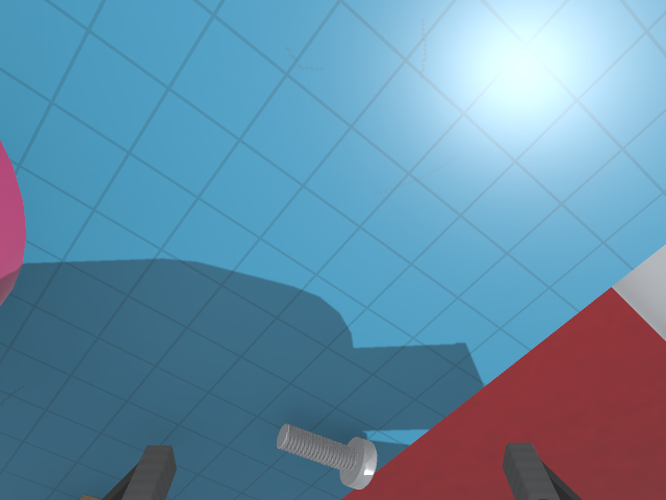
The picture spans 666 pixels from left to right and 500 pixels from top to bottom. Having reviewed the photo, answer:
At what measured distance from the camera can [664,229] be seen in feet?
0.307

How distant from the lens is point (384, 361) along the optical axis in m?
0.108

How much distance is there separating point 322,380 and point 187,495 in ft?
0.183

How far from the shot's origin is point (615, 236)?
0.094 metres

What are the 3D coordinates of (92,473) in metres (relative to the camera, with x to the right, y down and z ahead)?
(-0.063, 0.059, 0.123)

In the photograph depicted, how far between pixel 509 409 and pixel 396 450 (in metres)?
1.223

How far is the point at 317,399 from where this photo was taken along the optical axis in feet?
0.370

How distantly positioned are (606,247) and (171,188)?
0.086 metres

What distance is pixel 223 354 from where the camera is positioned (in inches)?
4.12

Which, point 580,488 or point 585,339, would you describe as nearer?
point 585,339

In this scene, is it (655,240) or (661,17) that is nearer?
(661,17)

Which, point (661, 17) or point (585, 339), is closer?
point (661, 17)

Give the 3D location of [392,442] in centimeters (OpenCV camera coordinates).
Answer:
(1.6, 5.0, 12.1)

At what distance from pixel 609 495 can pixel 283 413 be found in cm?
169.4

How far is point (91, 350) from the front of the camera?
10.3 cm

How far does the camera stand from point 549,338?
1.093 m

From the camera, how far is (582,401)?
3.946 ft
